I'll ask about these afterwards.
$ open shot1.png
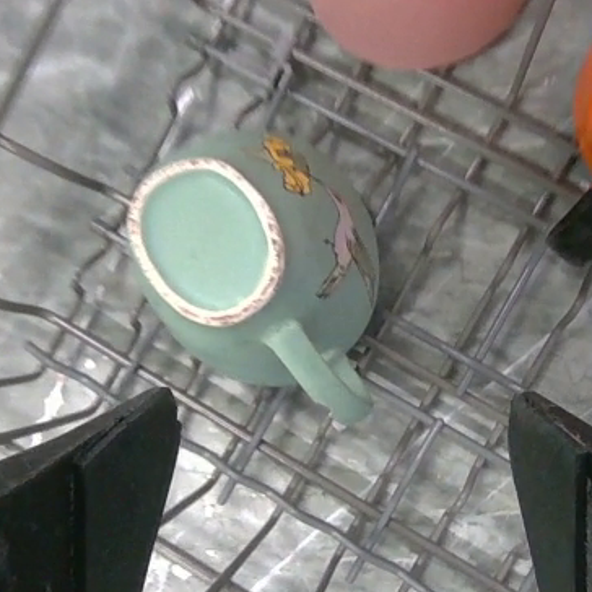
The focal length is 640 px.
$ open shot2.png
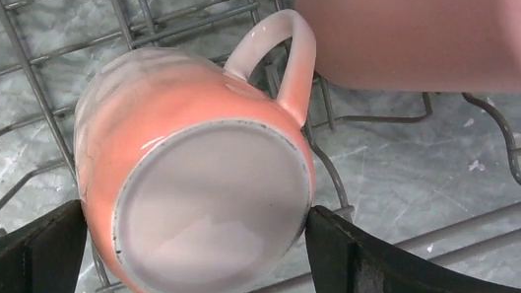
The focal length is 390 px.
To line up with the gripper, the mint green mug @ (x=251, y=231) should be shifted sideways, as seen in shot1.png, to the right.
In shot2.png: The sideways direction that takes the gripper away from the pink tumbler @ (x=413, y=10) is left.
